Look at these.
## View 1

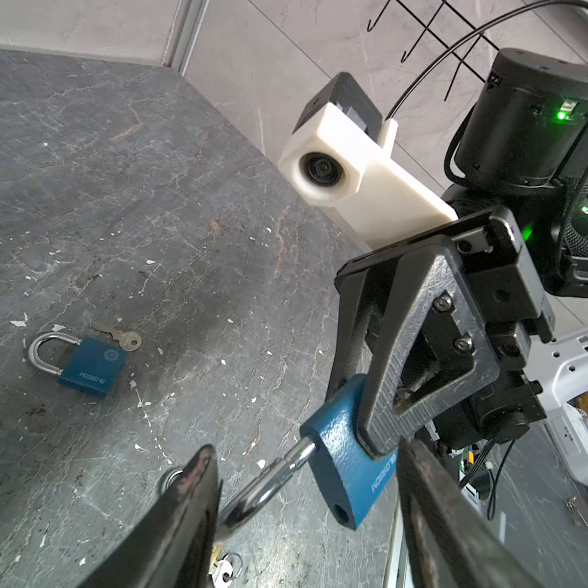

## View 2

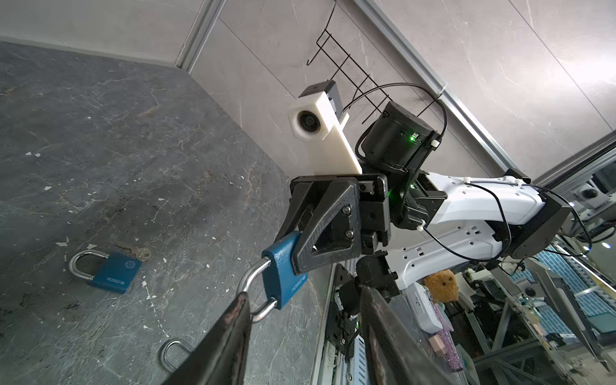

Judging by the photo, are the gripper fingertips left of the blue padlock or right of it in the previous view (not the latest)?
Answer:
right
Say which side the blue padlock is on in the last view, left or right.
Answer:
left
